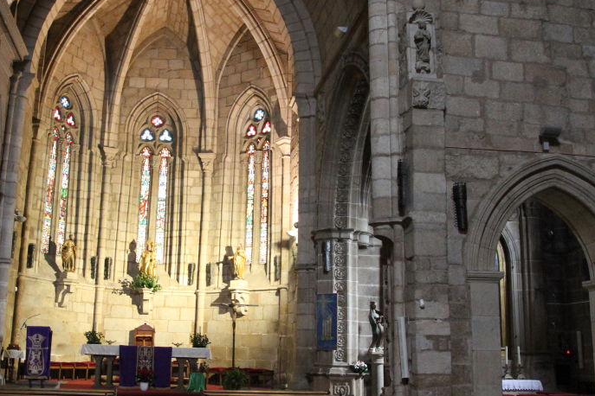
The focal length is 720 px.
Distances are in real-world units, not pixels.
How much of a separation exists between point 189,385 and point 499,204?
29.7ft

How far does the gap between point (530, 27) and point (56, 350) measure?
1502 centimetres

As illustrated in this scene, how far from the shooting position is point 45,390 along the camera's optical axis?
31.4 ft

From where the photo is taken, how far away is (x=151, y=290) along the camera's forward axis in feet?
70.0

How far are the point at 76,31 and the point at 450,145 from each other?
519 inches

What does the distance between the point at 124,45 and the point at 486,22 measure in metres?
14.1

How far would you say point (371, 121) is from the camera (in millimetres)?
10441

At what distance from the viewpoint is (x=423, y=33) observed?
10.2m

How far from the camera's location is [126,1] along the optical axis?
2132cm

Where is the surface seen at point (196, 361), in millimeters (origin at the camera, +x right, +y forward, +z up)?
(-2863, 20163, -4621)

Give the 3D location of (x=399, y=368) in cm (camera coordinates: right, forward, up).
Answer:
(135, 969, -227)

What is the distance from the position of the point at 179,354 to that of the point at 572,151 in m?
9.44

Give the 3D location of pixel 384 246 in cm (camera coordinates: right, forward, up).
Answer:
(125, 1043, -70)

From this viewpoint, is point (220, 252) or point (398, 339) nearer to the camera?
point (398, 339)

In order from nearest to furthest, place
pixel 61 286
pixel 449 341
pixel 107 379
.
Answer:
pixel 449 341
pixel 107 379
pixel 61 286

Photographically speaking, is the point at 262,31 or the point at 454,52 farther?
the point at 262,31

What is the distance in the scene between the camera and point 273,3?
56.0ft

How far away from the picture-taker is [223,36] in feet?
73.6

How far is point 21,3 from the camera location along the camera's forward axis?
15830 mm

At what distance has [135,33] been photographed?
21.7 m

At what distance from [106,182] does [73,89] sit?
9.88 ft

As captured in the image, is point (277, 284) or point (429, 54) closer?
point (429, 54)

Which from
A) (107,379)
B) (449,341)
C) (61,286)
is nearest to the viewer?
(449,341)
